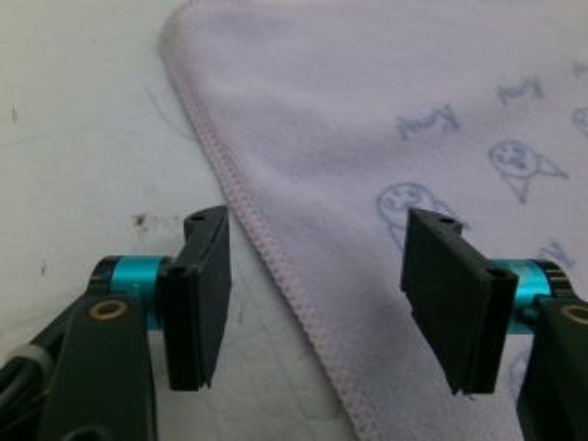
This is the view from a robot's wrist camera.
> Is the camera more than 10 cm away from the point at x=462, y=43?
Yes.
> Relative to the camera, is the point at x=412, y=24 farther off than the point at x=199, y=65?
Yes.
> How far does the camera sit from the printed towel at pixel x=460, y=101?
16.5 cm.
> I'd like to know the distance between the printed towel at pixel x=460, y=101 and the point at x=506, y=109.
2.2 cm.
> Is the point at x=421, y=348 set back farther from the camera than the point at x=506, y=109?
No.
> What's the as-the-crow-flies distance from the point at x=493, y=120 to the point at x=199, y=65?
11.9 cm.
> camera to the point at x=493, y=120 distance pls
16.5 cm.
